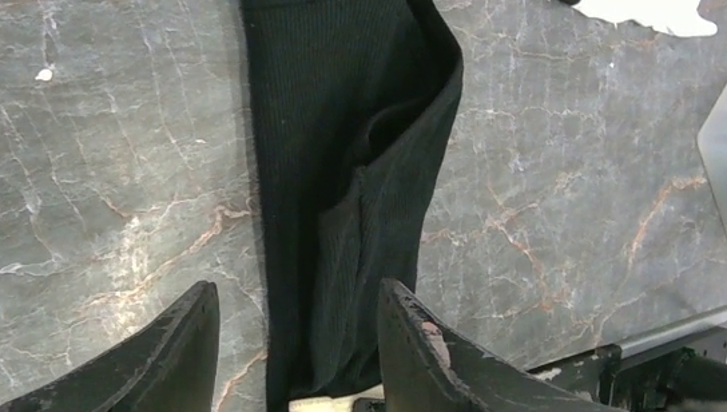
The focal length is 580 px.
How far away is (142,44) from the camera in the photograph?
0.198 m

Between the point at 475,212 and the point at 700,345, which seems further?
the point at 700,345

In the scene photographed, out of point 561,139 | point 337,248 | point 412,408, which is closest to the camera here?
point 412,408

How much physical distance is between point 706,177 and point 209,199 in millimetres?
434

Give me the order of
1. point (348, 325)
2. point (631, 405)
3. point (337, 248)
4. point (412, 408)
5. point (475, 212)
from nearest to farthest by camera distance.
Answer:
point (412, 408) < point (337, 248) < point (348, 325) < point (475, 212) < point (631, 405)

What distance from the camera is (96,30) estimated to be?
18.8 cm

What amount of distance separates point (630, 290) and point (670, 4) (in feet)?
0.658

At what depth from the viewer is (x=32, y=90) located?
0.582ft

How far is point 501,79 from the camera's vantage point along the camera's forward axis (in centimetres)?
32.1

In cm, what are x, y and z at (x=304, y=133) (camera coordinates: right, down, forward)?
(-2.5, -3.0, 23.8)

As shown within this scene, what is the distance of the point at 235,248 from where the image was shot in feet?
0.761

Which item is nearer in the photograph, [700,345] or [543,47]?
[543,47]

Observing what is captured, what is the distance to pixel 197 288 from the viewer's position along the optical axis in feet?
0.438

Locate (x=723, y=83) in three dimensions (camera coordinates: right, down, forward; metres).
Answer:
(0.284, -0.097, 0.491)

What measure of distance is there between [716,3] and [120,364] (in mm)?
515

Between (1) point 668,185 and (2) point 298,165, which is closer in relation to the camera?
(2) point 298,165

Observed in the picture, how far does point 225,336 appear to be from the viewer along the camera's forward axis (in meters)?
0.234

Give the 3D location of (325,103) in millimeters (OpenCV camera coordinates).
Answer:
(-17, -42, 241)

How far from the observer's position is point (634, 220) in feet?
1.419

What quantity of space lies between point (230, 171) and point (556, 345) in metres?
0.266

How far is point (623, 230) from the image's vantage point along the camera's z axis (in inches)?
16.71

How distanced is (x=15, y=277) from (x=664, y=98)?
428 mm

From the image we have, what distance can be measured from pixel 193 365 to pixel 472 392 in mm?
53
